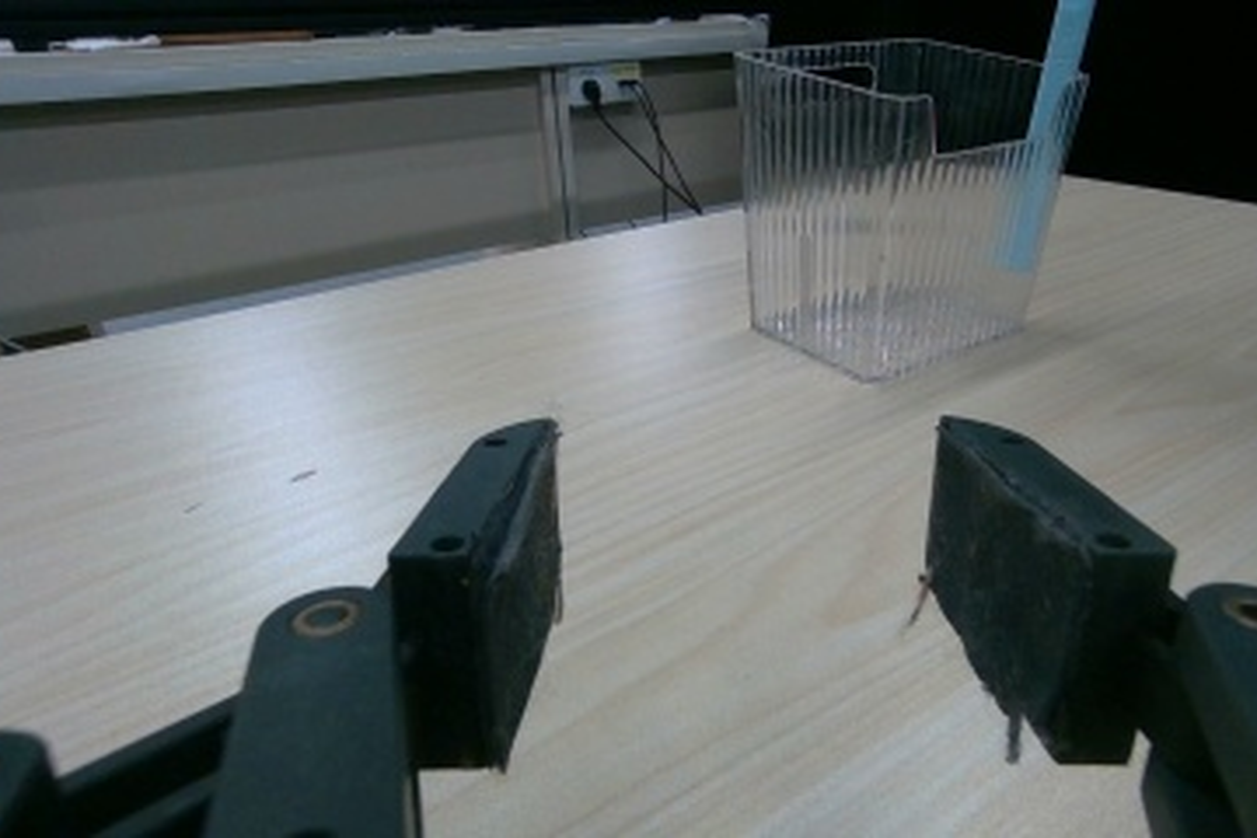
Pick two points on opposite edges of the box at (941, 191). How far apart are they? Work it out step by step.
Physical span ≈ 12.4 cm
Edges: (746, 202), (1057, 185)
Apparent span = √((1057 - 746)² + (202 - 185)²) = 311 px
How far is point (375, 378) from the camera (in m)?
0.315
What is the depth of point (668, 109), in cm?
165.9
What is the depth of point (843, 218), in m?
0.277
